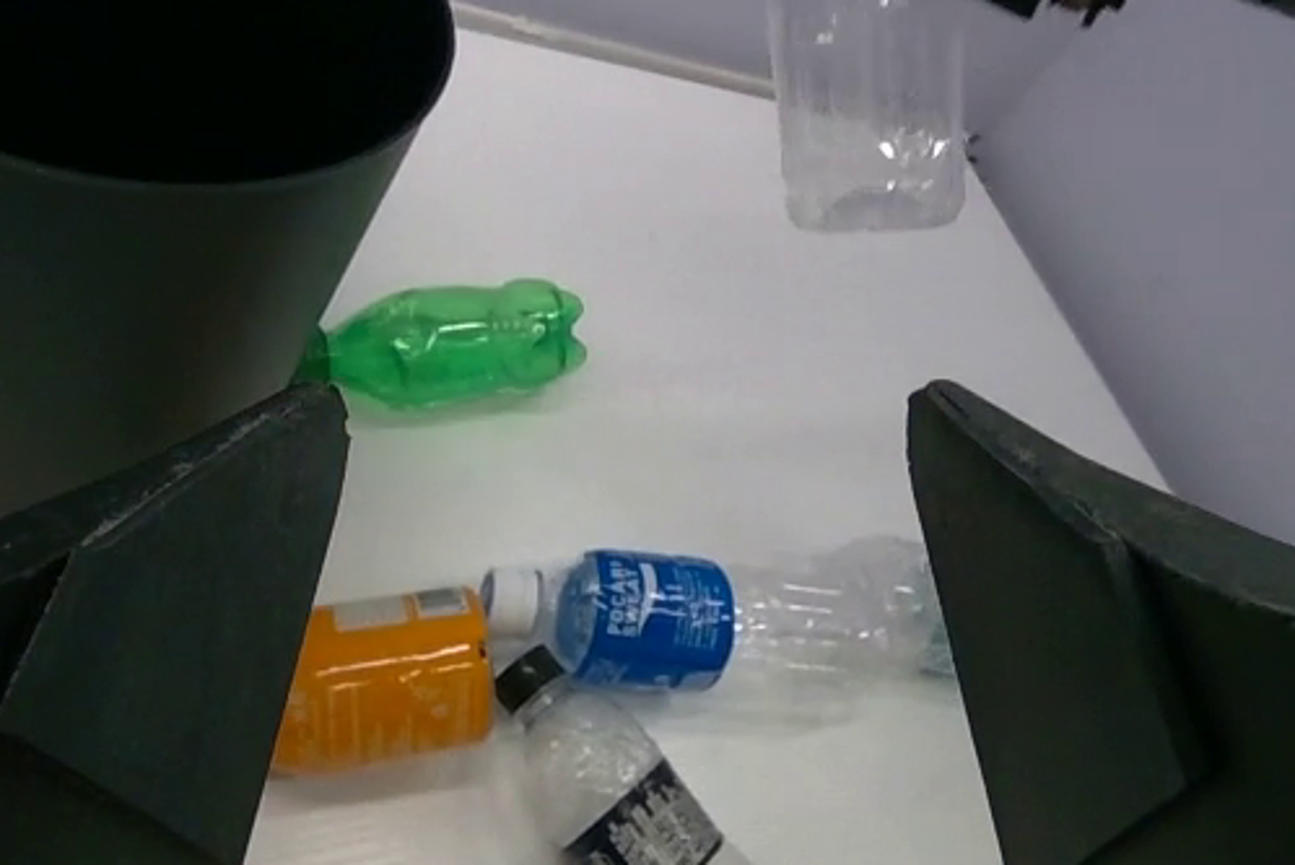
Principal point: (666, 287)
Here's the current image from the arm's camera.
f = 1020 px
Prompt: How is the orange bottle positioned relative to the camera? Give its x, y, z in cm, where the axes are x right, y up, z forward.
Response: (-10.3, -14.7, 37.7)

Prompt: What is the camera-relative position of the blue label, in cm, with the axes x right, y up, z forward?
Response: (-0.7, -14.8, 45.7)

